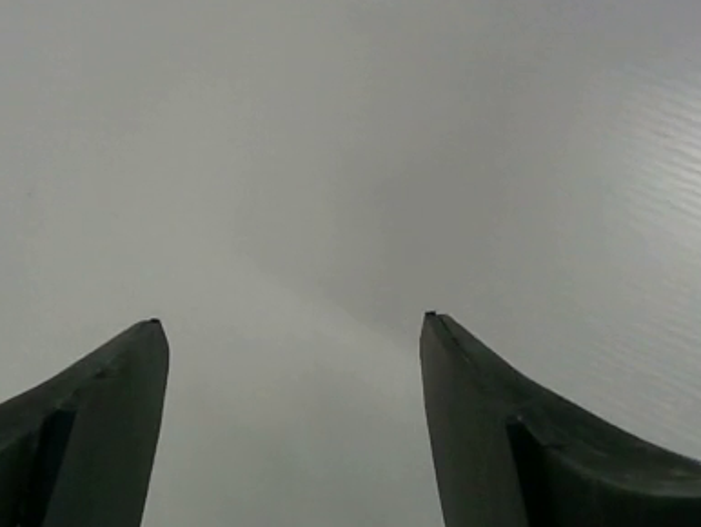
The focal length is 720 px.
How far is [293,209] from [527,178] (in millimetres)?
86

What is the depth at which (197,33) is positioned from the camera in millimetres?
294

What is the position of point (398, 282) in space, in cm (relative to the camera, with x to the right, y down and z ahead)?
(1.7, 0.7, 25.7)

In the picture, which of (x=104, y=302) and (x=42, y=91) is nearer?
(x=104, y=302)

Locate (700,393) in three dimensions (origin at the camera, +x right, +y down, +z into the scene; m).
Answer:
(0.107, 0.040, 0.225)

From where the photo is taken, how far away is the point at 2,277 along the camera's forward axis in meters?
0.31

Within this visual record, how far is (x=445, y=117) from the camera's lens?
0.848ft

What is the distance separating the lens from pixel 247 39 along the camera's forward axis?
11.27 inches

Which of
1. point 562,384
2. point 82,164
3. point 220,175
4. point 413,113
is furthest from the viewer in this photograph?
point 82,164

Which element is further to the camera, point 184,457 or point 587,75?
point 184,457

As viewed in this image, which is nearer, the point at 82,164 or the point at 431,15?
the point at 431,15

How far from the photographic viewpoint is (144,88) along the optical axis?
299mm

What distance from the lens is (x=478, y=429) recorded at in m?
0.10

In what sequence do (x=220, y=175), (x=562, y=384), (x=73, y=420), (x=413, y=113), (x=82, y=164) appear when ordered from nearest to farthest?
(x=73, y=420), (x=562, y=384), (x=413, y=113), (x=220, y=175), (x=82, y=164)

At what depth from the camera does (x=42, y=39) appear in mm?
318

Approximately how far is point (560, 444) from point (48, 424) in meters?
0.06

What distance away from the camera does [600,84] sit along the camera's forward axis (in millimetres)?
244

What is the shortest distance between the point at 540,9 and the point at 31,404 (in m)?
0.22

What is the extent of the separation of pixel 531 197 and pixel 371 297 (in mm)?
65

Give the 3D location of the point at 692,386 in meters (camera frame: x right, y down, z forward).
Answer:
(0.105, 0.038, 0.226)

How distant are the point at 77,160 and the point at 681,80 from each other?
0.779 feet

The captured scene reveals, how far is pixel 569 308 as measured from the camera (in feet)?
0.79
